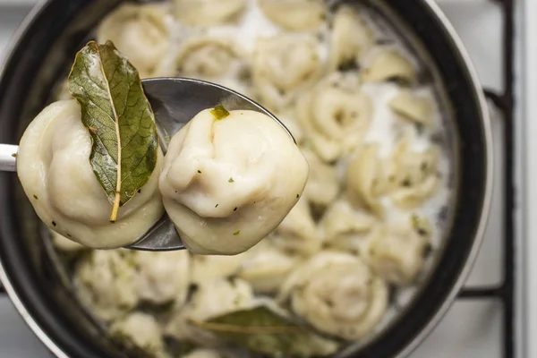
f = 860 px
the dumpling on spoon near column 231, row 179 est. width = 1.5in
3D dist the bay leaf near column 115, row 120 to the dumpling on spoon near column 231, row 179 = 1.2in
